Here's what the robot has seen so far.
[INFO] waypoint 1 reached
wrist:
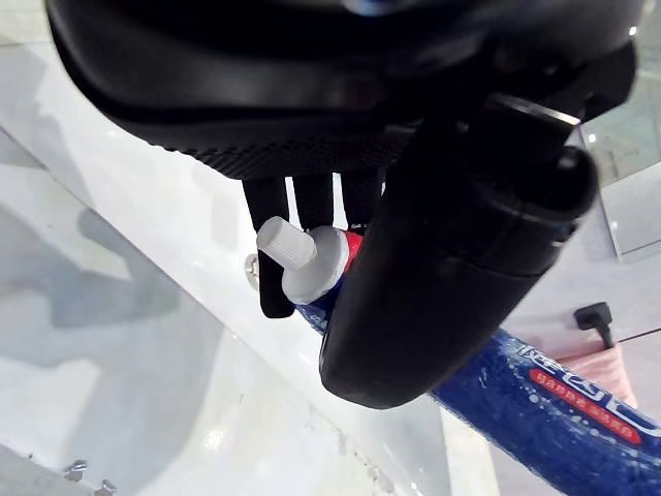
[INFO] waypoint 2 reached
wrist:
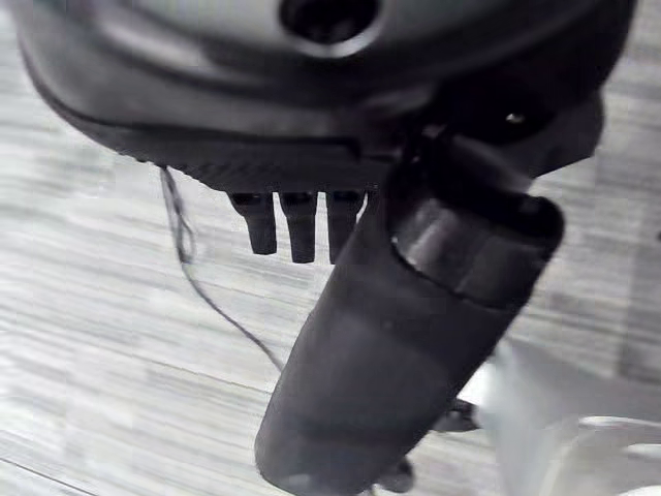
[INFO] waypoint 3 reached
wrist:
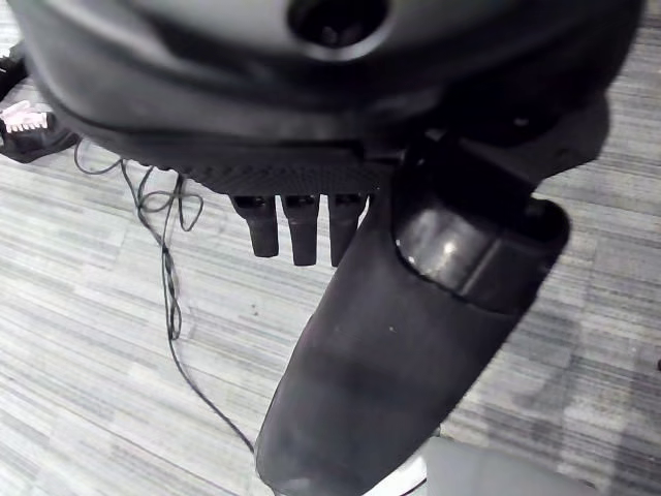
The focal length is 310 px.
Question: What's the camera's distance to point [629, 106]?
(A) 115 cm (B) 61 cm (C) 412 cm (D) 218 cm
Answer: B

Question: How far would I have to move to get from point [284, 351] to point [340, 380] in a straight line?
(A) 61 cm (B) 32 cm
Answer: A

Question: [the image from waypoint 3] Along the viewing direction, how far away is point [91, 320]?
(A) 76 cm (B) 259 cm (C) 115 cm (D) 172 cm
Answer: A

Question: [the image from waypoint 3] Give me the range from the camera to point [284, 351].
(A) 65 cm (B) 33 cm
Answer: A

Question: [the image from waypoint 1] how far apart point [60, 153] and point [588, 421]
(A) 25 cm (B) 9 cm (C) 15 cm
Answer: A

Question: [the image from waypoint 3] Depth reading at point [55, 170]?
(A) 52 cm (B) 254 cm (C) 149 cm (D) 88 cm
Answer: D

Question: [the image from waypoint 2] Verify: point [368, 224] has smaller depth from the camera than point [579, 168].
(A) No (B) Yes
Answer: B

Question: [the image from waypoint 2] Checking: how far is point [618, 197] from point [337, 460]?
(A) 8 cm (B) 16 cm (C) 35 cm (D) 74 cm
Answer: D

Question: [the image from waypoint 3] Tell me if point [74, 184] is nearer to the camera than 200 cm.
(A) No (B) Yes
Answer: B

